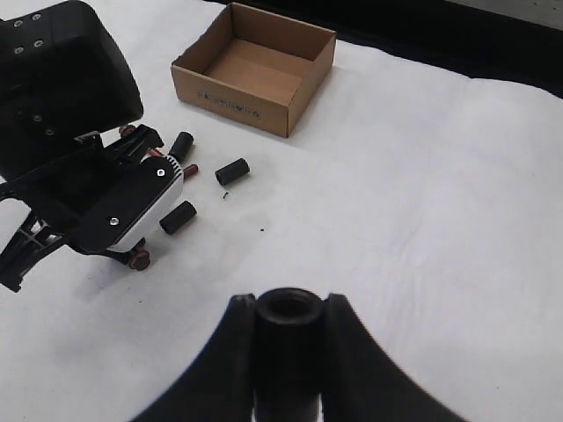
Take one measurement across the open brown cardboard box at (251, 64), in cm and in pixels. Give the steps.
Physical size ≈ 16.0 cm
Edge pixels: (192, 44), (320, 88)
Size in pixels = sqrt((320 - 192)^2 + (88 - 44)^2) = 135 px
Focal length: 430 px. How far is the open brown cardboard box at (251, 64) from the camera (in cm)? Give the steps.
Distance = focal length * physical size / size in pixels = 430 * 16.0 / 135 = 51.0 cm
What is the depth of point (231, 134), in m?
0.477
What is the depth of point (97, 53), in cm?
21.2
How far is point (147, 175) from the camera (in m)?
0.281
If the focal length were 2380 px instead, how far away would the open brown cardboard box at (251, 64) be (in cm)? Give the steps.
Distance = focal length * physical size / size in pixels = 2380 * 16.0 / 135 = 282.1 cm
